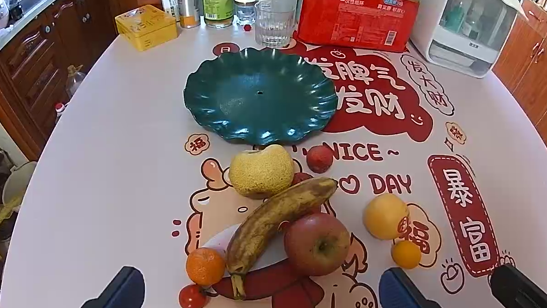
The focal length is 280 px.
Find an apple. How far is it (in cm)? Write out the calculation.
Location: (318, 244)
Opposite edges: (289, 259), (347, 230)
Size in pixels = sqrt((347 - 289)^2 + (259 - 230)^2) = 65 px
Actual size: about 6.4 cm
Distance from the camera = focal length * actual size / size in pixels = 280 * 6.4 / 65 = 27.6 cm
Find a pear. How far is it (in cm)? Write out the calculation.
Location: (260, 171)
Opposite edges: (229, 180), (294, 165)
Size in pixels = sqrt((294 - 229)^2 + (180 - 165)^2) = 67 px
Actual size: about 7.2 cm
Distance from the camera = focal length * actual size / size in pixels = 280 * 7.2 / 67 = 30.1 cm
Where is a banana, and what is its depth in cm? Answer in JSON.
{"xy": [276, 221], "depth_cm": 28.6}
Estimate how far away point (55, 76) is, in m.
1.164
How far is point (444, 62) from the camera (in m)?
0.566
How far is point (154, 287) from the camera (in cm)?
28.1
